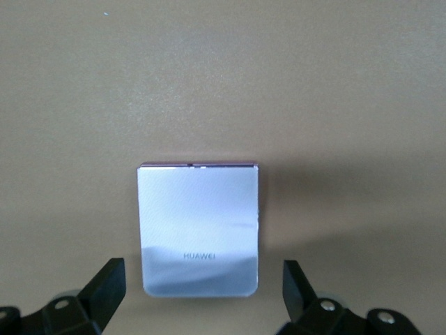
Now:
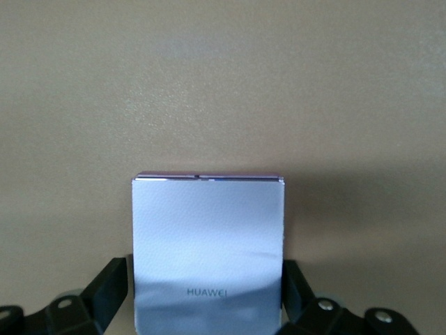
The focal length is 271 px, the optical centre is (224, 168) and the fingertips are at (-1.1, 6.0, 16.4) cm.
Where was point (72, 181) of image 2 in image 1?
[85, 171]
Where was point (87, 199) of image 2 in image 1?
[99, 185]
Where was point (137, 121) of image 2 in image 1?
[138, 121]
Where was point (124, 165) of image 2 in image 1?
[129, 157]
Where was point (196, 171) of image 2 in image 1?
[188, 161]
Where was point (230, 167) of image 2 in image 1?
[215, 157]
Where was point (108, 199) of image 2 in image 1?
[116, 186]
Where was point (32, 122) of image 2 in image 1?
[50, 122]
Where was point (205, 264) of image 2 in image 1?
[197, 234]
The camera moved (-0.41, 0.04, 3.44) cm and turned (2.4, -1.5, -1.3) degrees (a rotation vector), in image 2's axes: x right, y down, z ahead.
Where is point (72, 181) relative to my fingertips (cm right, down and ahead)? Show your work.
Match in image 1: (85, 171)
Lens distortion: small
Corrected for the turn = (85, 171) rotated by (-2.4, 1.5, 1.3) degrees = (94, 179)
Disparity in x = 94 - 72 = 22 px
Pixels from centre = 94 - 224 = -130 px
Depth = (focal length * move right - pixels from centre * move ahead) / disparity = (271 * (-0.41) - (-130) * 3.44) / 22 = (-111.11 - (-447.2)) / 22 = 336.09 / 22 = 15.3 cm
Right of the camera = (x - centre x) * depth / focal length = (72 - 224) * 15.3 / 271 = -8.6 cm
Down from the camera = (y - centre y) * depth / focal length = (181 - 168) * 15.3 / 271 = 0.7 cm
Offset = (right, down, depth) - fingertips = (-8.6, 0.7, 15.3) - (-1.1, 6.0, 16.4) = (-7.5, -5.3, -1.1) cm
Between the fingers? no
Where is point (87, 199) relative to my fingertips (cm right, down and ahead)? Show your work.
Match in image 1: (99, 185)
Lens distortion: small
Corrected for the turn = (99, 185) rotated by (-2.4, 1.5, 1.3) degrees = (107, 193)
Disparity in x = 107 - 87 = 20 px
Pixels from centre = 107 - 224 = -117 px
Depth = (focal length * move right - pixels from centre * move ahead) / disparity = (271 * (-0.41) - (-117) * 3.44) / 20 = (-111.11 - (-402.48)) / 20 = 291.37 / 20 = 14.6 cm
Right of the camera = (x - centre x) * depth / focal length = (87 - 224) * 14.6 / 271 = -7.4 cm
Down from the camera = (y - centre y) * depth / focal length = (199 - 168) * 14.6 / 271 = 1.7 cm
Offset = (right, down, depth) - fingertips = (-7.4, 1.7, 14.6) - (-1.1, 6.0, 16.4) = (-6.3, -4.3, -1.8) cm
Between the fingers? no
